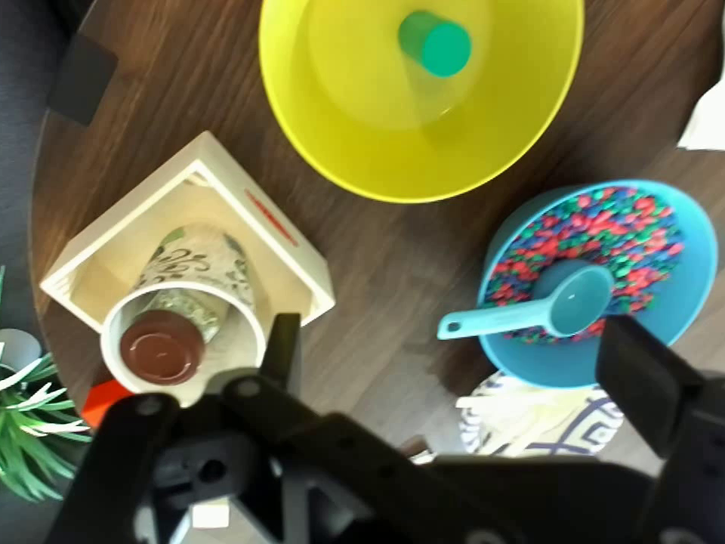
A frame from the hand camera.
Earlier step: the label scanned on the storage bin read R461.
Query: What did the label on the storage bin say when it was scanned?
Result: The storage bin's label read R461.
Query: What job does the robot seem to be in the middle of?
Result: It may be getting ready to scoop or move items among the containers on the table, though the exact task isn't clear.
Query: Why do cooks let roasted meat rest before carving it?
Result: Resting lets the meat hold on to more of its juices when it is cut.
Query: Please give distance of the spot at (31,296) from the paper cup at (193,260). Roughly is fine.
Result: 94 cm
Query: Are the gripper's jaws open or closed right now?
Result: Open, jaws apart
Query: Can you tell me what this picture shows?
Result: A black gripper hovers over a dark wooden table holding a yellow bowl with a green cylinder in it, a blue bowl of colourful beads with a scoop, and a wooden box with a cup and a brown-lidded jar in it.
